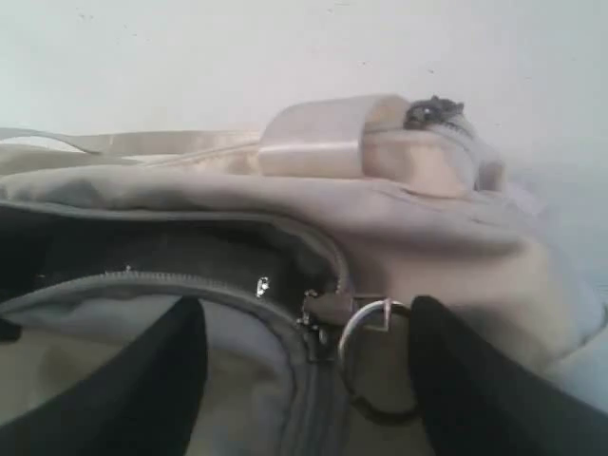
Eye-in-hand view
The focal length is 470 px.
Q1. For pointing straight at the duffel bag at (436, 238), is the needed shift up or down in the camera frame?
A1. up

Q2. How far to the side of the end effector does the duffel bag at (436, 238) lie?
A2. 3.4 centimetres to the right

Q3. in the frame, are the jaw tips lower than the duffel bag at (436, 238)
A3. yes

